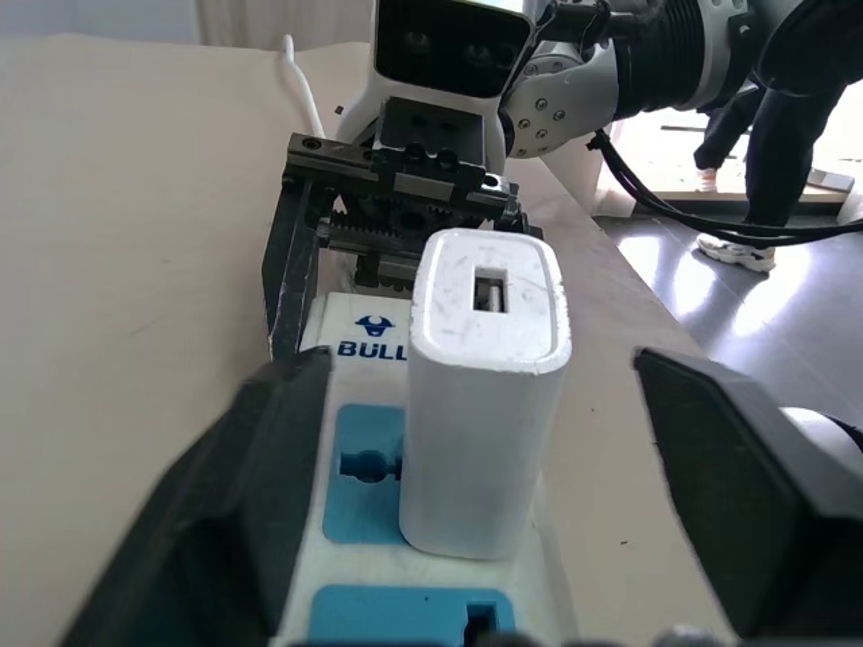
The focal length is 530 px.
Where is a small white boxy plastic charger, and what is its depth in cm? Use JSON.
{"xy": [490, 320], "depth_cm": 9.2}
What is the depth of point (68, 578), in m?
0.127
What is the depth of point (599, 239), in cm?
29.4
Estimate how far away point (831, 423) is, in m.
0.300
